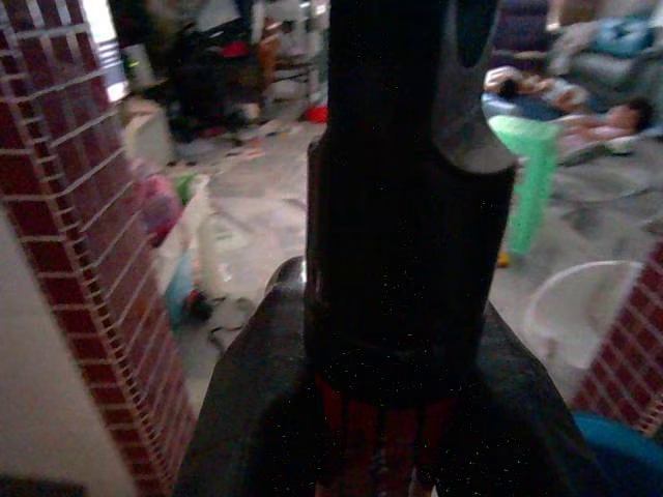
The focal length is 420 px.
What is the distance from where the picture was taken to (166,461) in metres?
0.743

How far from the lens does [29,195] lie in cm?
43.2

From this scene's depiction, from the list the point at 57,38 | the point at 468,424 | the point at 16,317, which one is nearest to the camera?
the point at 468,424

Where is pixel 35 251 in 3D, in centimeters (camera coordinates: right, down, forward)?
(-33.3, 0.3, 47.2)

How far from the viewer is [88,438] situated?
69.2 centimetres

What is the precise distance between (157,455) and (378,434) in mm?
794

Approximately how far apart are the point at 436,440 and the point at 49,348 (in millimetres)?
650

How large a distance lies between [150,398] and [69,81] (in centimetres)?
47.2

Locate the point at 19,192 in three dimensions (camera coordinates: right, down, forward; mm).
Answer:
(-320, -58, 430)

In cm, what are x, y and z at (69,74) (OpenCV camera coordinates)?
(-28.4, -18.8, 45.4)

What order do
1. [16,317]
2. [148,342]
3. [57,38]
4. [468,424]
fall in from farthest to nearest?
1. [148,342]
2. [16,317]
3. [57,38]
4. [468,424]

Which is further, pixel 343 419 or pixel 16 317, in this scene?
pixel 16 317

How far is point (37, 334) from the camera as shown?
55.3 centimetres

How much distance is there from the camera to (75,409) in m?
0.646

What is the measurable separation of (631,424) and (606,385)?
0.078m

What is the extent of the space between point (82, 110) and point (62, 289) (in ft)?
0.691

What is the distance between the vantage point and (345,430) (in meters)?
0.061

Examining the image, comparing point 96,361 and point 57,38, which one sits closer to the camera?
point 57,38

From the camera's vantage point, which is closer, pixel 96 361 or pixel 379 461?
pixel 379 461

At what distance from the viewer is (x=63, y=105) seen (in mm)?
442

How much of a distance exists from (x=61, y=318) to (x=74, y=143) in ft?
0.729

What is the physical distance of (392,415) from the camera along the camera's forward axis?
58mm

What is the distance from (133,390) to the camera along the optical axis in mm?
619
